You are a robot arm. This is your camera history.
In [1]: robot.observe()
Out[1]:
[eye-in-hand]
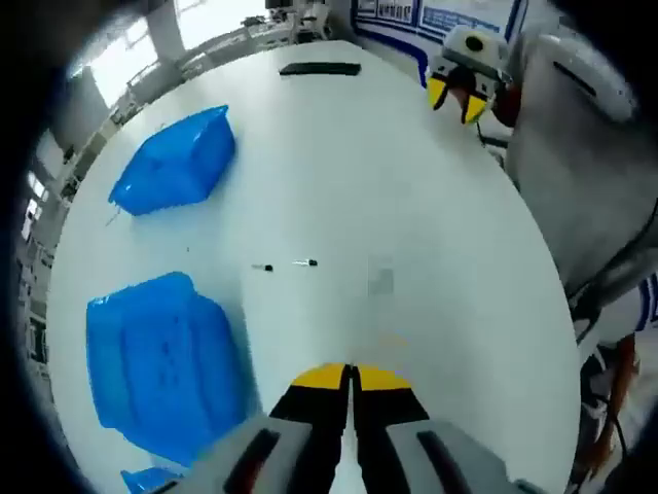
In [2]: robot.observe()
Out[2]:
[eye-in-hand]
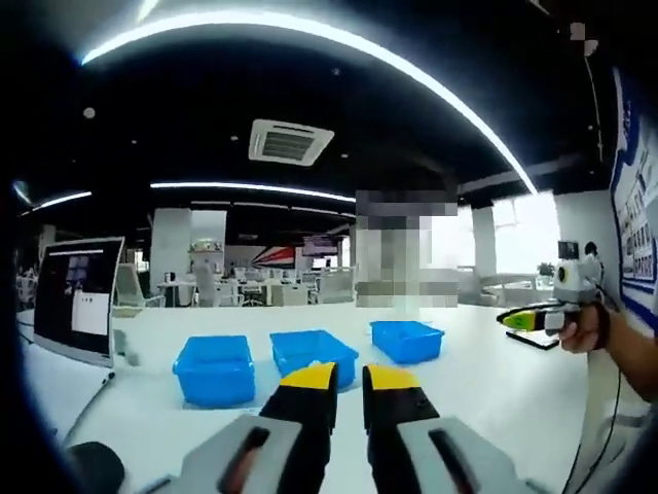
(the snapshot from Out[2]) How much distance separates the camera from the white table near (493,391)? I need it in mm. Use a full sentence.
The distance between the camera and the white table near (493,391) comes out to 236 mm.
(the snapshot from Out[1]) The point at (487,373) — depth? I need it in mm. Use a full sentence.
The z-distance from the camera to the point at (487,373) is 134 mm.
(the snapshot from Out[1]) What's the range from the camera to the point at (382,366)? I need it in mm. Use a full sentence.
Looking through the camera, the point at (382,366) is about 140 mm away.
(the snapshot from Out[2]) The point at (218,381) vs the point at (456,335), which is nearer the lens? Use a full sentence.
Between the point at (218,381) and the point at (456,335), the one that comes first in depth is the point at (218,381).
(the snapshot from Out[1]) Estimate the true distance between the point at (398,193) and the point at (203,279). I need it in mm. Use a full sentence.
The distance separating the point at (398,193) and the point at (203,279) is roughly 192 mm.
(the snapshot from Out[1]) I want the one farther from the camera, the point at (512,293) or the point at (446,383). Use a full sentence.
Comparing how far the point at (512,293) and the point at (446,383) are from the camera, the farther is the point at (512,293).
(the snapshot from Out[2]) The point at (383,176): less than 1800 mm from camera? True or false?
False
